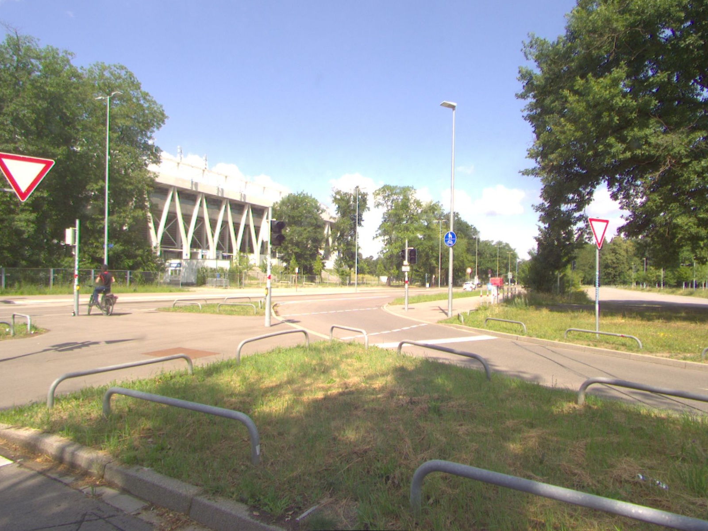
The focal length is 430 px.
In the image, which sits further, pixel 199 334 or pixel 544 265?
pixel 544 265

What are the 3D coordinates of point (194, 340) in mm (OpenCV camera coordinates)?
(-3632, 1663, 9943)

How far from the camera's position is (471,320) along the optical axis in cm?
1628

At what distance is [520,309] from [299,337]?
42.6 ft

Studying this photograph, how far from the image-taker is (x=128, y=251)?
4620 centimetres

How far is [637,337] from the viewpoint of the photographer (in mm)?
11374

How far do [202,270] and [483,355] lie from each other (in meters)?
62.0

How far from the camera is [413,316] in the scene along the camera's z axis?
18.8 m

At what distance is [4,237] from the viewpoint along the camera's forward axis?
123ft

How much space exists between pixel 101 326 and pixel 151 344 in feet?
13.2

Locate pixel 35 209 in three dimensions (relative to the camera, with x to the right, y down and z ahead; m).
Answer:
(-32.44, -5.44, 44.64)

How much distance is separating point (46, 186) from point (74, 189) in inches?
1843

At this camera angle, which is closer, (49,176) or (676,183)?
(49,176)

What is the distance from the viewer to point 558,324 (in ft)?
48.7

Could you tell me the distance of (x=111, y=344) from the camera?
9275mm

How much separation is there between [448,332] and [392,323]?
2.63 meters

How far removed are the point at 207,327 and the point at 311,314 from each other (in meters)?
6.50

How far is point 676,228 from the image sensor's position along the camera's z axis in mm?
15188

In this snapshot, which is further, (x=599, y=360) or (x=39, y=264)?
(x=39, y=264)

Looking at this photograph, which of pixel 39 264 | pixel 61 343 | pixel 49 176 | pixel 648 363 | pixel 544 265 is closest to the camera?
pixel 49 176

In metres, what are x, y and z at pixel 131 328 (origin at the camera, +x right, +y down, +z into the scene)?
(-6.03, 1.66, 11.82)

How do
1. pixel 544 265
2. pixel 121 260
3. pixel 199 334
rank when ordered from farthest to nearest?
pixel 121 260 → pixel 544 265 → pixel 199 334

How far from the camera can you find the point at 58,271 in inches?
1594
